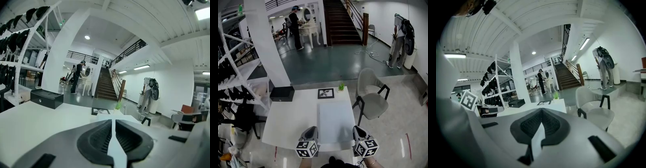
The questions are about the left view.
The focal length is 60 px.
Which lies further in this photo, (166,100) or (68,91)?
(68,91)

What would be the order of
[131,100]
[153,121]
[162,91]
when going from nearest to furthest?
1. [153,121]
2. [162,91]
3. [131,100]

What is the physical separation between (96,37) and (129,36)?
348.9cm

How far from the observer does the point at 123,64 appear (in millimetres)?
4260

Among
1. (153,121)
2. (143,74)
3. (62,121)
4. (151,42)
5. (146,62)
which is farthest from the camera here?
(143,74)

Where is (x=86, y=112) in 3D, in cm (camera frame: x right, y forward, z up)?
(-14.9, 43.8, -22.1)

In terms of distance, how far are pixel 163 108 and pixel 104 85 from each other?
3709 millimetres

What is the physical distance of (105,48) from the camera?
6527mm

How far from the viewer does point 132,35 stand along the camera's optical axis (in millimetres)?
4734

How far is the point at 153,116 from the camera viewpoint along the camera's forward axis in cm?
175.9

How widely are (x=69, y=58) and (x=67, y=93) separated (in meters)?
4.94

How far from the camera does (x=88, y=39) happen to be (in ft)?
20.03

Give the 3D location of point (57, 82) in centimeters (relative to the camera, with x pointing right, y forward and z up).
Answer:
(-88.3, 99.6, 4.3)

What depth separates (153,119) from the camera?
1.70m

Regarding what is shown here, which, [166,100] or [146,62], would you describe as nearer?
[166,100]

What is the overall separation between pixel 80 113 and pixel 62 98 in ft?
0.69

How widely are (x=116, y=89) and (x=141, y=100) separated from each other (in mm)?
2100

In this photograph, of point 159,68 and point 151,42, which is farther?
point 159,68

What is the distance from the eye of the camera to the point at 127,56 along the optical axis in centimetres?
362.9

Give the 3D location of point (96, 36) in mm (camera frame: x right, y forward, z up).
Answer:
(-1090, 5875, 5230)

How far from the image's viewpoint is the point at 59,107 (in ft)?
1.29

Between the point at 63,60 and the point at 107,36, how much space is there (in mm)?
6684

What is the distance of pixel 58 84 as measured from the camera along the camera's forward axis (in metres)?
1.03
